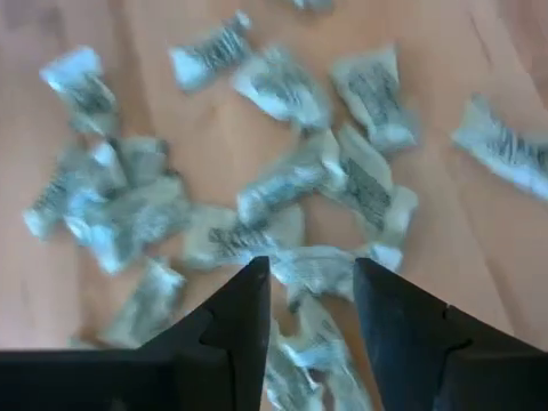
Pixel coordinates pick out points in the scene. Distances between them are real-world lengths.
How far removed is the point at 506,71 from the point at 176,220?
167 mm

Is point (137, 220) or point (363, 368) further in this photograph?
point (137, 220)

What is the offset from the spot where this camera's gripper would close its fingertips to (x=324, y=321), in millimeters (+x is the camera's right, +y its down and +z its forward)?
(11, 31, 54)

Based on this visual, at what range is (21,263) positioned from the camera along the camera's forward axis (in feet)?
0.691

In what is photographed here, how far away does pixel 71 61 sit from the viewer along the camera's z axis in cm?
20.8

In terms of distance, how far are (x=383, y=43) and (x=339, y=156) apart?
63 mm

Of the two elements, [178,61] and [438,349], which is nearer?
[438,349]

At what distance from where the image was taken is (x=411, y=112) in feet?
0.545

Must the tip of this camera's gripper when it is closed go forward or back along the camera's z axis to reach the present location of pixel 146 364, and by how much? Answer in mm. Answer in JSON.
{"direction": "back", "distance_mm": 74}

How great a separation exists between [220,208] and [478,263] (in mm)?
118

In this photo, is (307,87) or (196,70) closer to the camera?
(307,87)

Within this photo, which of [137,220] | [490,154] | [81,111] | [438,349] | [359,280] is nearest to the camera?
[438,349]

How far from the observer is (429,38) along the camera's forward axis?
171 millimetres

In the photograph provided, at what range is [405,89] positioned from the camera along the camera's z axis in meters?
0.171

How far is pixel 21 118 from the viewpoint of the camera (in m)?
0.228

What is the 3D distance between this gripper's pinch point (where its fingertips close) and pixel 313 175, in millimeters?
63

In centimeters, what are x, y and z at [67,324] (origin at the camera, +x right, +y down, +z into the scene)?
(-11.0, 6.4, 19.7)

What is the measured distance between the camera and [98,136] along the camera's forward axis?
0.207m

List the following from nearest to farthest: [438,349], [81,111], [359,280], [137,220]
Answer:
[438,349] < [359,280] < [137,220] < [81,111]

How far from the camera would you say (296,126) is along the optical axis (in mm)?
178

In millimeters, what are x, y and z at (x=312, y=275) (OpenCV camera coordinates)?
(16, 30, 157)

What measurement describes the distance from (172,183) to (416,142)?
0.391 ft

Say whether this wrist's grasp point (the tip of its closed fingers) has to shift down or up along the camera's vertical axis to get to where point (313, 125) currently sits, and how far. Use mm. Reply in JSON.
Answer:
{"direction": "up", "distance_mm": 56}

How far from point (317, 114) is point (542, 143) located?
9.3 cm

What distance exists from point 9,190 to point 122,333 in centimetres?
11.7

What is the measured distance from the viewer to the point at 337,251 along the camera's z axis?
15.4cm

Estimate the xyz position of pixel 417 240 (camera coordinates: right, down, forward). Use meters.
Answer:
(0.062, 0.015, 0.159)
